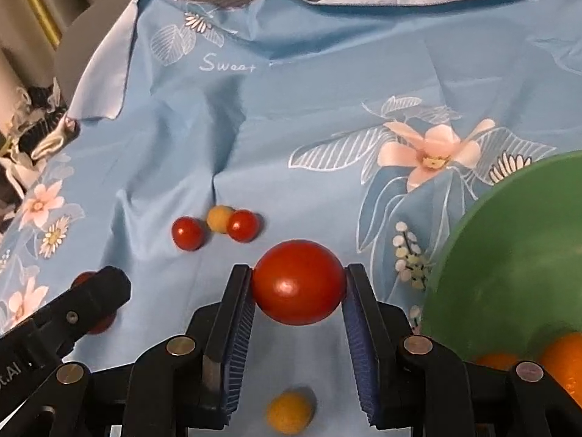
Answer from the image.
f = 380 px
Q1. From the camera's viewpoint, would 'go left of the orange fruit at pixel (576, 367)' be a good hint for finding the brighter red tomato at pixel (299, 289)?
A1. Yes.

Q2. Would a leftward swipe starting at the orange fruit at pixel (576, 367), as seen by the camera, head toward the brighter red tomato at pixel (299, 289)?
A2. Yes.

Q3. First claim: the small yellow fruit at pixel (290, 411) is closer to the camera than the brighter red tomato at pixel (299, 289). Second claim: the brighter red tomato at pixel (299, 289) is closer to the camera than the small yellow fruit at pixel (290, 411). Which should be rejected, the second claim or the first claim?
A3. The first claim.

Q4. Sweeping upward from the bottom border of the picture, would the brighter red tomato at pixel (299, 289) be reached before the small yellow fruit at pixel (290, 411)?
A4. No.

